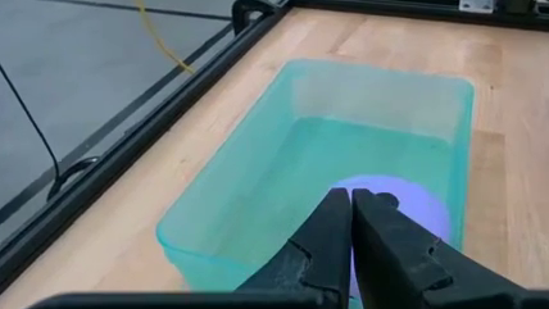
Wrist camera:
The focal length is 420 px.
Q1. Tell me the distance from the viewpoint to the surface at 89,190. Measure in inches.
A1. Approximately 15.3 in

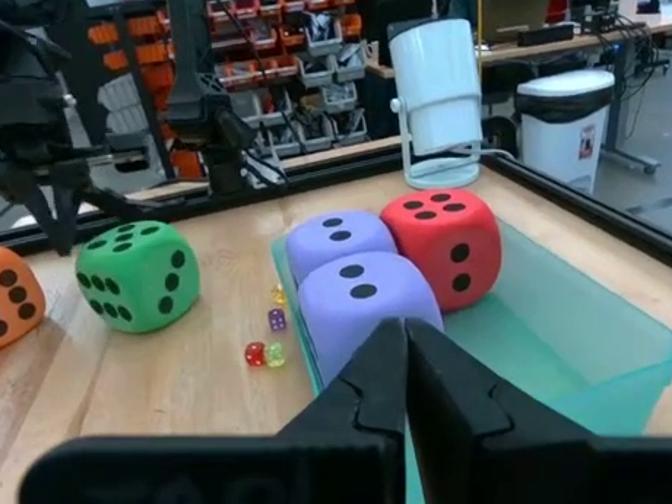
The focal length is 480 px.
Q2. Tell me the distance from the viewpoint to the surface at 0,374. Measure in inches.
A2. Approximately 16.5 in

